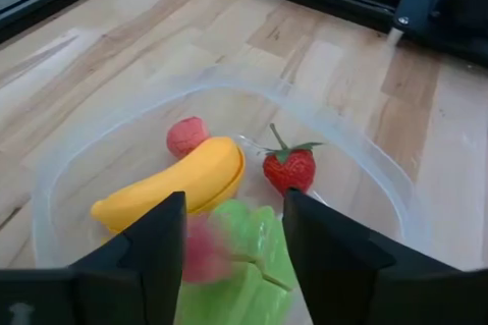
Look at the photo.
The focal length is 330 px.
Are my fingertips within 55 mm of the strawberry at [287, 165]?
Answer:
no
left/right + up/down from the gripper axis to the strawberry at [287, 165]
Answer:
right by 41 mm / down by 22 mm
